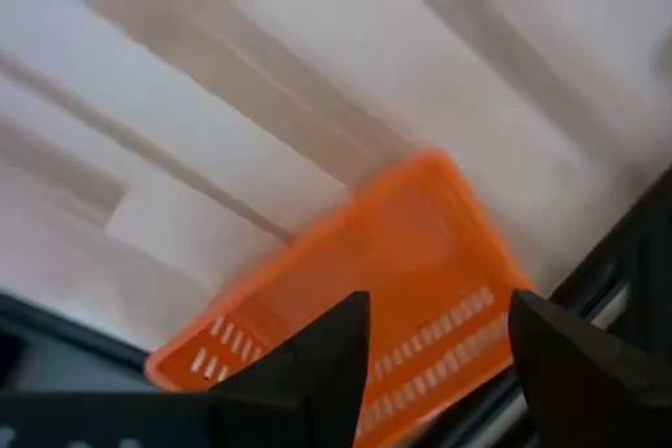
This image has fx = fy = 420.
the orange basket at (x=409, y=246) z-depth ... 10 inches
